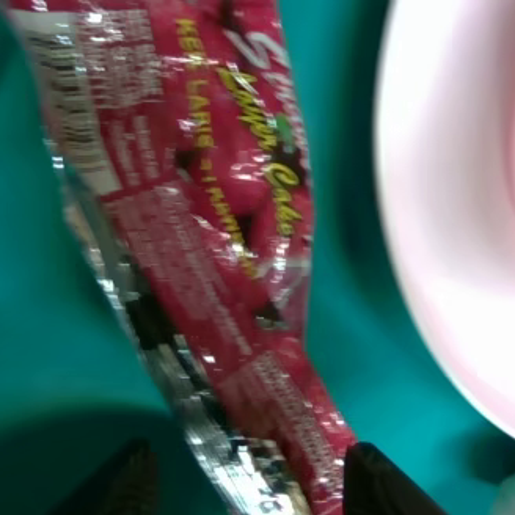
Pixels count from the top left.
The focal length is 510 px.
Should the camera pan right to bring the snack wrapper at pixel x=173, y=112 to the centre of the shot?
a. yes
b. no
b
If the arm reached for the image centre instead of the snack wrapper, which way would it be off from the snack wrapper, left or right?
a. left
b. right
b
